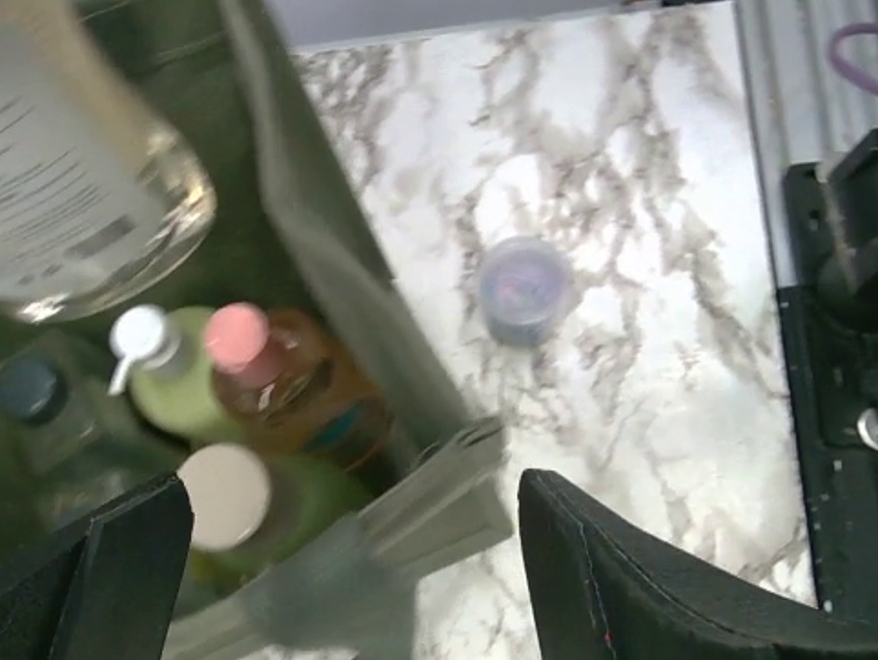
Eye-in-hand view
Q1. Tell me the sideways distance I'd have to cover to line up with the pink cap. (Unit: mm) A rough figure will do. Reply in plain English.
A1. Roughly 58 millimetres left for the pink cap.

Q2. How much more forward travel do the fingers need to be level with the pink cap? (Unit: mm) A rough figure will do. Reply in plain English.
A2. Something like 143 millimetres.

